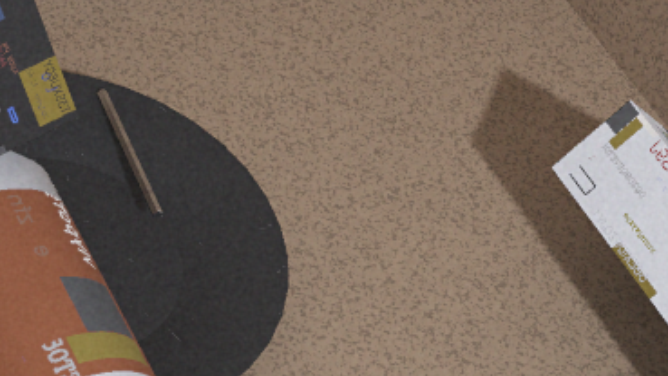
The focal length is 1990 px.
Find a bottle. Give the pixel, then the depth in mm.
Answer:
[28, 347], 560 mm

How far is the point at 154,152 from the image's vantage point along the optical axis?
714 millimetres

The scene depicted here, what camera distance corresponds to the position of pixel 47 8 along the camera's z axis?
2.465 ft

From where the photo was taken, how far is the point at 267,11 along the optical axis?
0.803 metres

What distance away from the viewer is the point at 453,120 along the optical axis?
0.788 meters
